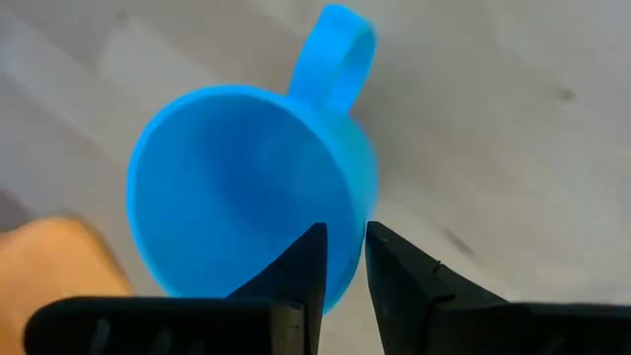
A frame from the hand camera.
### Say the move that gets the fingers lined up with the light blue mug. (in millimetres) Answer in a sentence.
The lateral and vertical move bringing the gripper in line with the light blue mug is 43 millimeters to the left and 8 millimeters up.

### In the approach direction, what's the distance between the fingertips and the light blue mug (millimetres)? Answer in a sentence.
Along where the gripper points, the separation between its tips and the light blue mug is 54 millimeters.

